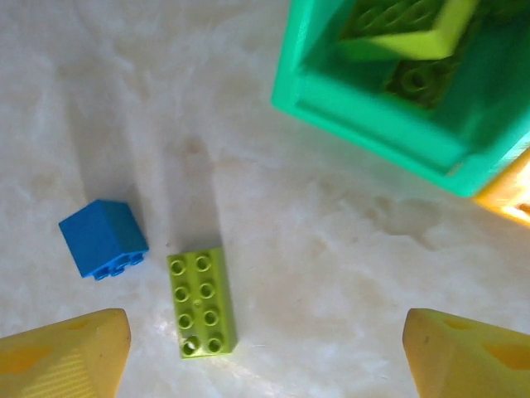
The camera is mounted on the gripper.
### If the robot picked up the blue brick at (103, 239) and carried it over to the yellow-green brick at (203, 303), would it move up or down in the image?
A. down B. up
A

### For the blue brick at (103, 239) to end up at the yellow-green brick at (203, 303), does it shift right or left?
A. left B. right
B

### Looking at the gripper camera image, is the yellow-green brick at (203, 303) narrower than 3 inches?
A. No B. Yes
B

